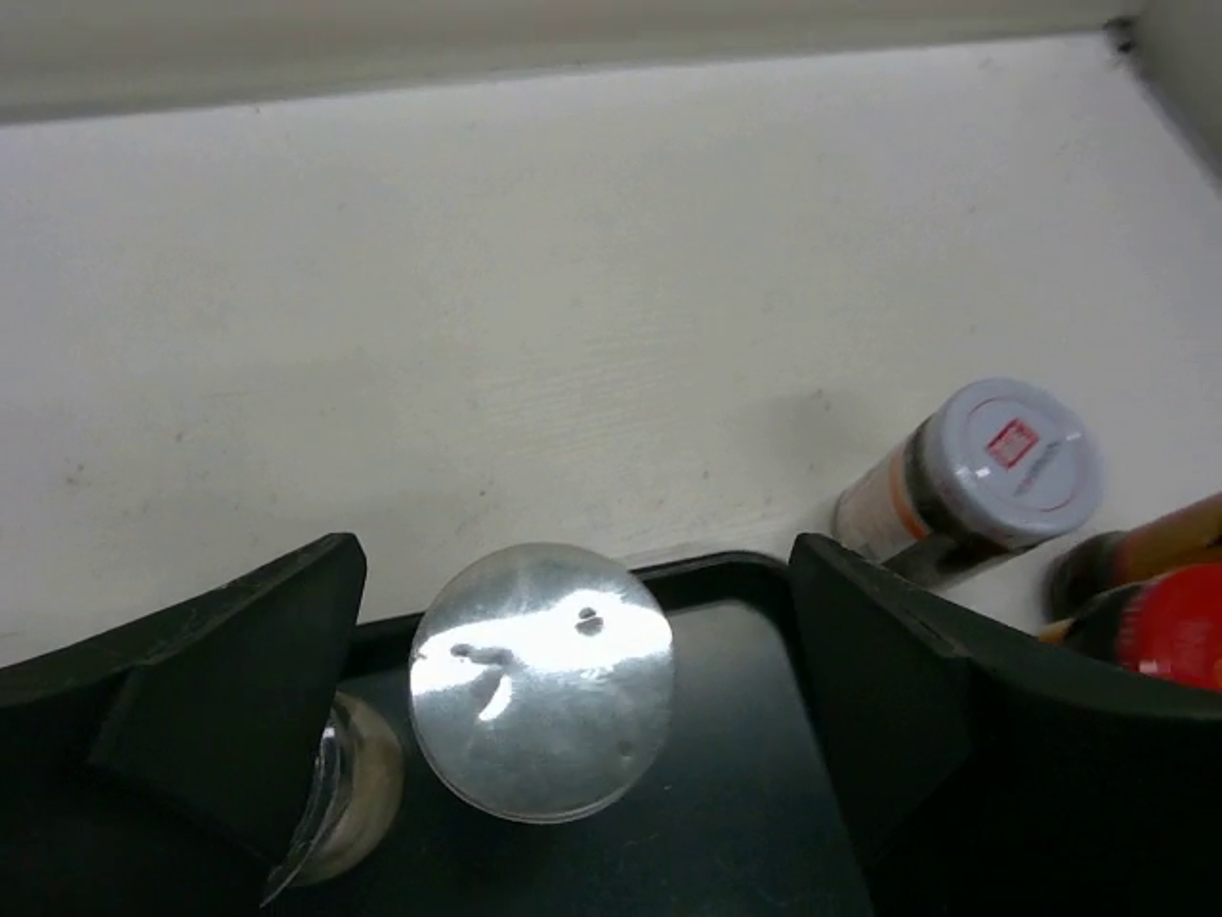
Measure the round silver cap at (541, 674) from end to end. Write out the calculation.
Real size ≈ 5.7 cm
Edge pixels: (541, 545), (541, 822)
Apparent size = 822 - 545 = 277 px
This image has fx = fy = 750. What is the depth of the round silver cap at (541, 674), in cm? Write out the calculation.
Distance from the camera = focal length × real size / apparent size = 750 × 5.7 / 277 = 15.4 cm
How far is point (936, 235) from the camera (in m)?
0.429
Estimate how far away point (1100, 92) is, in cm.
50.3
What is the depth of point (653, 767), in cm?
29.2
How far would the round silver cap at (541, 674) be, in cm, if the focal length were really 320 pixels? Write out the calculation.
Distance from the camera = focal length × real size / apparent size = 320 × 5.7 / 277 = 6.6 cm
